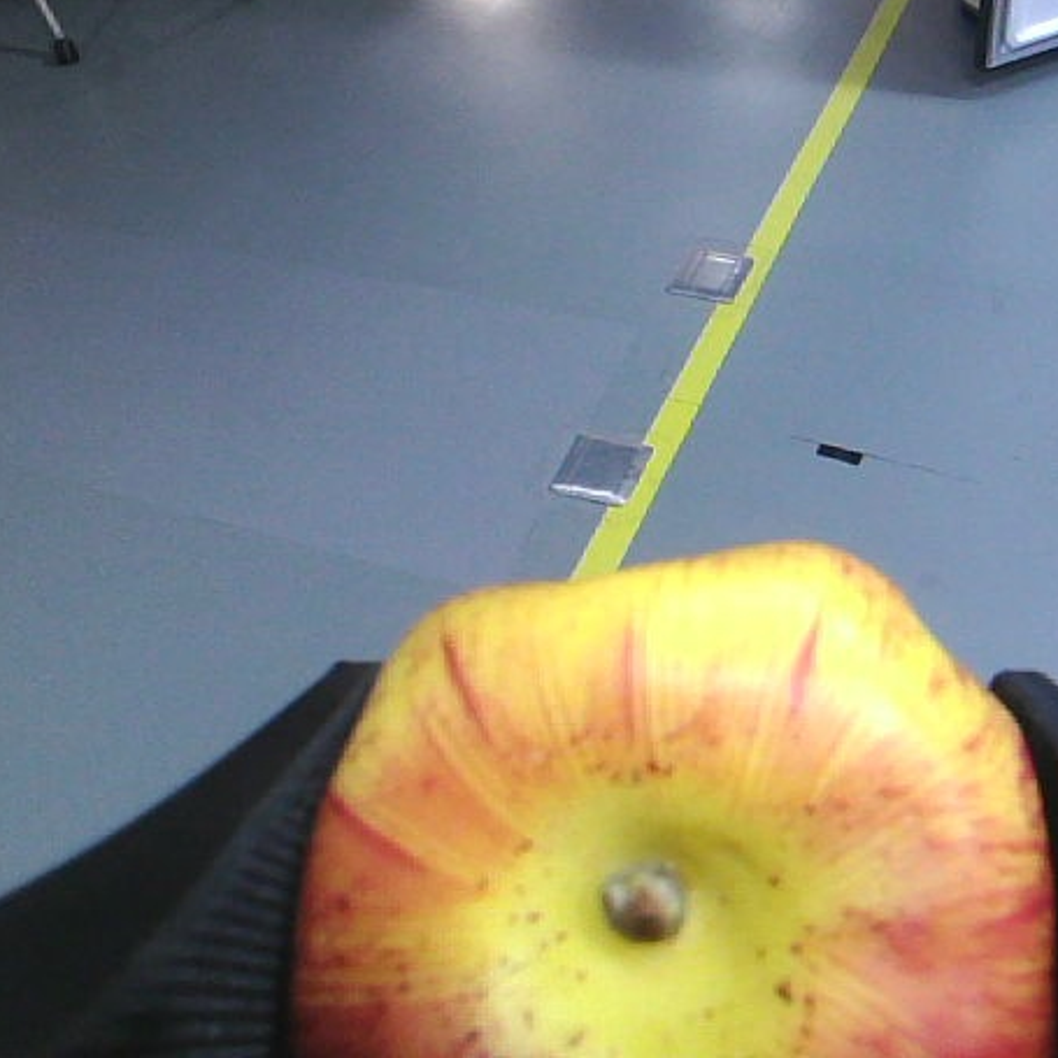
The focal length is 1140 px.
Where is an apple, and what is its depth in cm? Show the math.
Position in the image: (694, 808)
Endpoints: (324, 801), (1038, 801)
Size in the image = 1038 − 324 = 714 px
Physical size ≈ 6.1 cm
Depth = focal length × physical size / size in the image = 1140 × 6.1 / 714 = 9.7 cm
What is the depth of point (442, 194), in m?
2.134
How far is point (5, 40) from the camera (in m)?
2.707
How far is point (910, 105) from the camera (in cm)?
217.9
